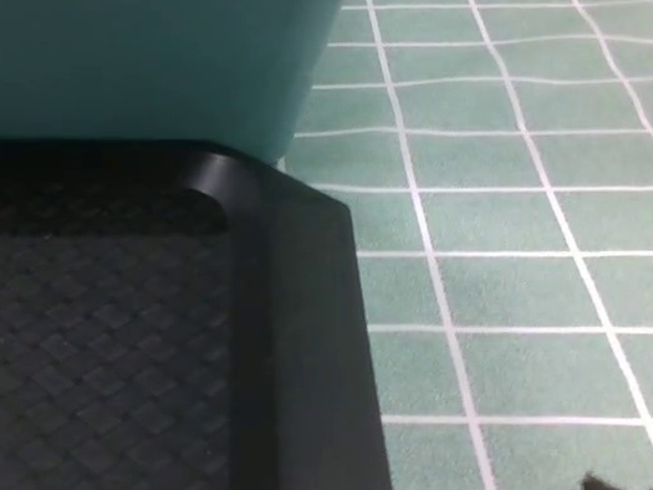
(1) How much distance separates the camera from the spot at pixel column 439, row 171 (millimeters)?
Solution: 431 millimeters.
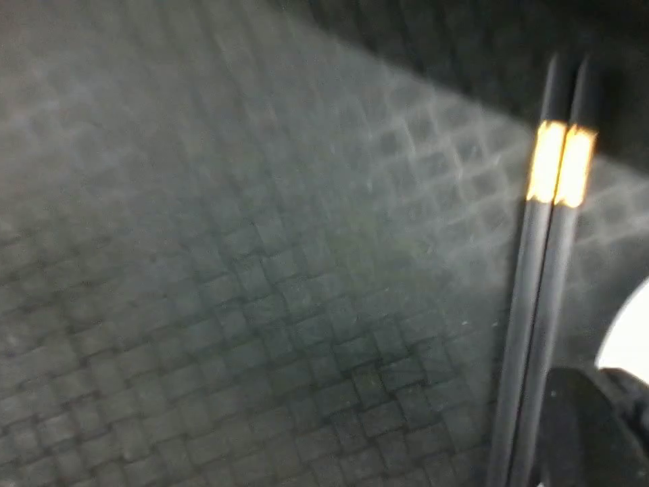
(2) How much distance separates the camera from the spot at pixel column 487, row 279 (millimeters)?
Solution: 190 millimeters.
